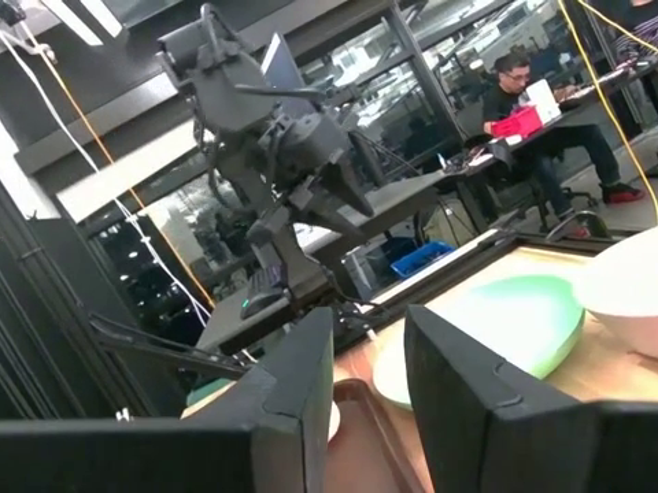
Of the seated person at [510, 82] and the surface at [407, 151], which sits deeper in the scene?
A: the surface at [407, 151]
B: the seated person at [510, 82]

A: the surface at [407, 151]

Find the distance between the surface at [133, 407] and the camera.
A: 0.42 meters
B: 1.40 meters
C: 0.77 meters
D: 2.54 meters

C: 0.77 meters

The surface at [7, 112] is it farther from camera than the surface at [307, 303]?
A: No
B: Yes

B: Yes

